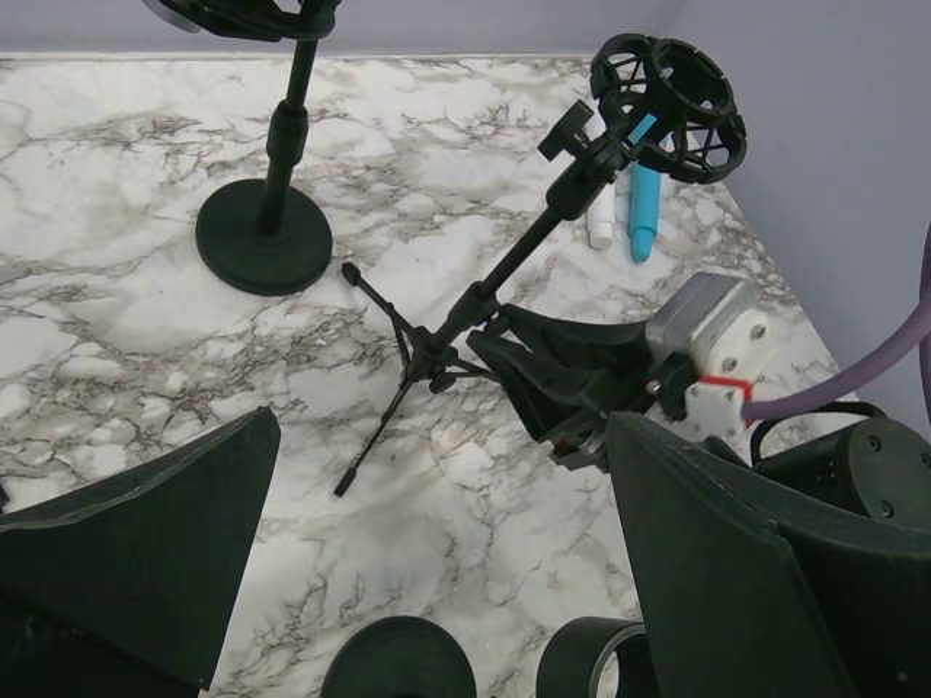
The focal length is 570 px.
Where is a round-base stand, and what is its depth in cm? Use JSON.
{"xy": [280, 262], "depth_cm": 46.5}
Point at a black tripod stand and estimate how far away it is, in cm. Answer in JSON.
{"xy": [674, 86], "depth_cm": 27.4}
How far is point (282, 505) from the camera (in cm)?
40.9
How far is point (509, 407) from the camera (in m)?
0.52
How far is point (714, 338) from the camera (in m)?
0.22
